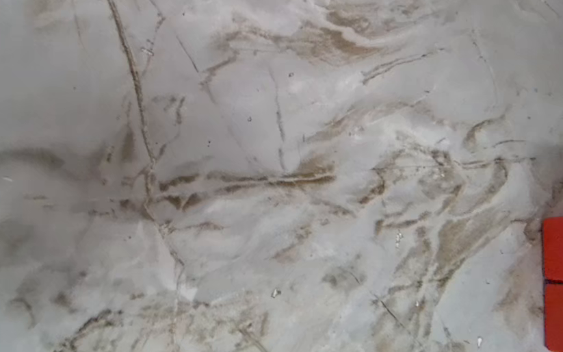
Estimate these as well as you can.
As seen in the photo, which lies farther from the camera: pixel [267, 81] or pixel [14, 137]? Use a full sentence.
Between pixel [267, 81] and pixel [14, 137], the more distant from the lens is pixel [267, 81].

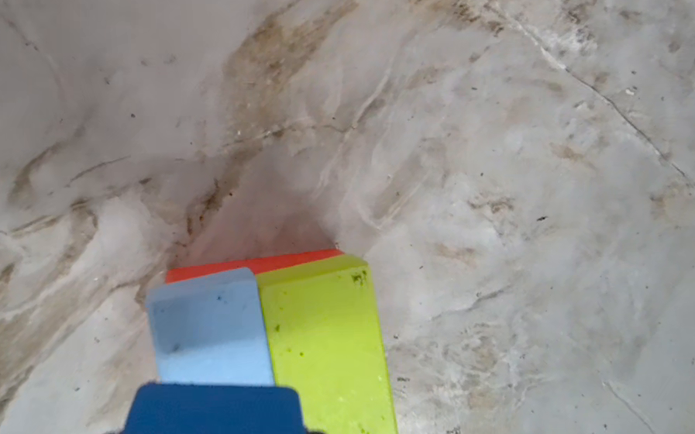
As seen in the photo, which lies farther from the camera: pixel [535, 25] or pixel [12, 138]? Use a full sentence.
Between pixel [535, 25] and pixel [12, 138], the more distant from the lens is pixel [535, 25].

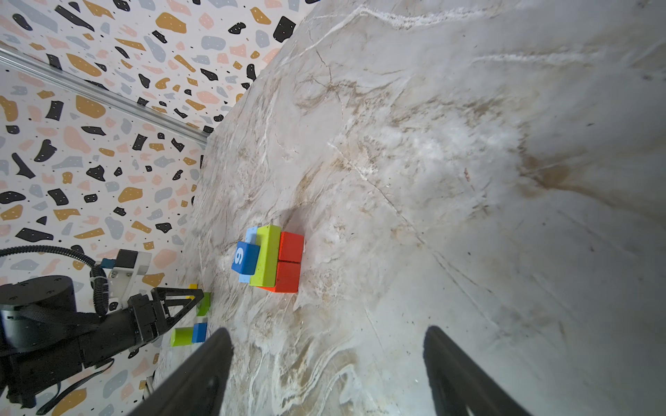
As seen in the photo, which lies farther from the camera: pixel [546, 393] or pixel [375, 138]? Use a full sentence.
Between pixel [546, 393] and pixel [375, 138], the more distant from the lens is pixel [375, 138].

